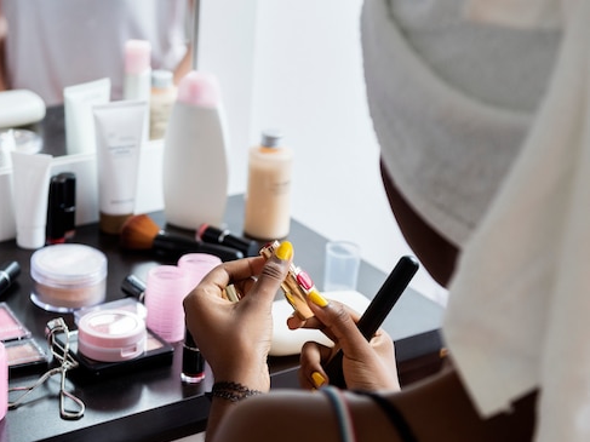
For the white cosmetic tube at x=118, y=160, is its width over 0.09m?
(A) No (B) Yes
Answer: A
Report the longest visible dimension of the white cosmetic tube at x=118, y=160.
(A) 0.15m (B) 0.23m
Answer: A
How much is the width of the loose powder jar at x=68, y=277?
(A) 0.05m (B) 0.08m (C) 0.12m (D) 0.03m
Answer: B
